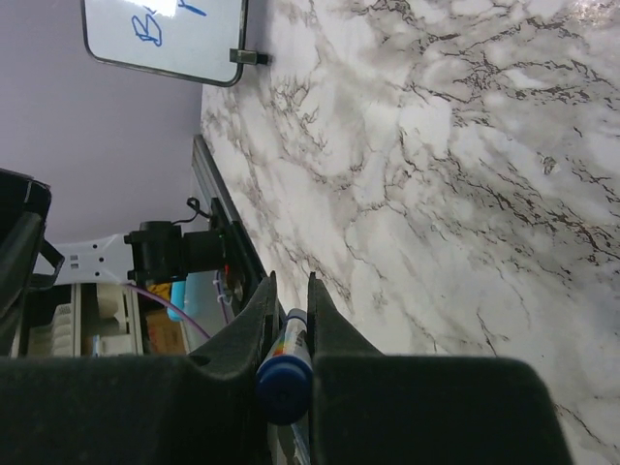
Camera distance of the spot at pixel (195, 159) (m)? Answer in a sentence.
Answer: From the lens, the spot at pixel (195, 159) is about 0.778m away.
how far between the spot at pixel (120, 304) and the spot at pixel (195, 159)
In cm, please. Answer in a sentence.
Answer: Between the spot at pixel (120, 304) and the spot at pixel (195, 159), the distance is 220.5cm.
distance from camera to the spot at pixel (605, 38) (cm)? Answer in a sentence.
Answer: The camera is separated from the spot at pixel (605, 38) by 13.2cm.
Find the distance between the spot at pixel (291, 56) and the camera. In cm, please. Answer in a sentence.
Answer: The distance from the camera to the spot at pixel (291, 56) is 35.1cm.
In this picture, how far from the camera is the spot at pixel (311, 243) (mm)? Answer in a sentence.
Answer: Seen from the camera, the spot at pixel (311, 243) lies at a depth of 348mm.
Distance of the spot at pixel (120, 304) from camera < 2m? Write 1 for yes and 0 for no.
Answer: 0
